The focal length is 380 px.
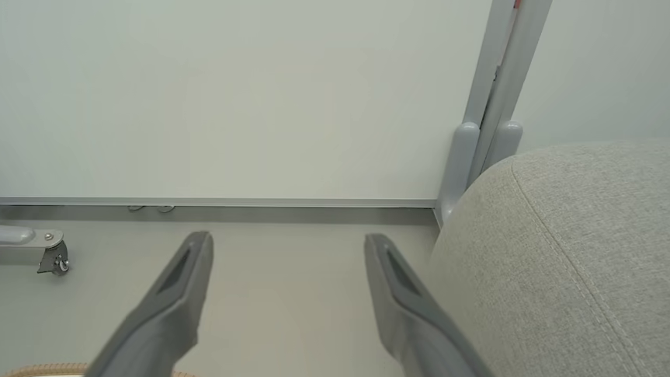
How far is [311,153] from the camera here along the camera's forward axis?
0.69m

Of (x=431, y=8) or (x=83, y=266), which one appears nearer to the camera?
(x=431, y=8)

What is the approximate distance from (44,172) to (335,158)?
57.2 cm

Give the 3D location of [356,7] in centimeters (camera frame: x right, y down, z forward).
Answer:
(2.8, -25.1, 55.4)

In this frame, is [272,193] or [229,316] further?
[272,193]

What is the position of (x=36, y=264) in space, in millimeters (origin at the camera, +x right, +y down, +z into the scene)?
(-591, 150, 665)

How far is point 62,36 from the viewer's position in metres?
0.54

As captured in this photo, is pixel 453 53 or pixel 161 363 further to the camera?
pixel 453 53

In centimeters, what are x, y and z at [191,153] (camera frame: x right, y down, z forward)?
(-26.1, -6.5, 67.1)

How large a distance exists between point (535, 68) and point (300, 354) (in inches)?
21.77

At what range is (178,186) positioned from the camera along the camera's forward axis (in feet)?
2.33

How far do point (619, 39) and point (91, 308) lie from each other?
920 mm

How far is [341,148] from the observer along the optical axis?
26.87 inches

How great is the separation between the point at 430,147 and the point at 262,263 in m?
0.36

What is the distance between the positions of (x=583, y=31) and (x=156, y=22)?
0.61m

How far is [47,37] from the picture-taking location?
1.763ft

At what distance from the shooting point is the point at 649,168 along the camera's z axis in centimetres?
34.8

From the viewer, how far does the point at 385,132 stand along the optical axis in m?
0.67

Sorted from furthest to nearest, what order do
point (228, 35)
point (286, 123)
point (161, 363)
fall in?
point (286, 123) → point (228, 35) → point (161, 363)

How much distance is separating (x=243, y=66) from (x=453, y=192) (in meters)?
0.43

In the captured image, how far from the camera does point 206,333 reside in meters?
0.57

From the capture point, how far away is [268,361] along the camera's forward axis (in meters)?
0.55

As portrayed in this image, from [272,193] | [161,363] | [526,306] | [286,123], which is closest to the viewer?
[161,363]
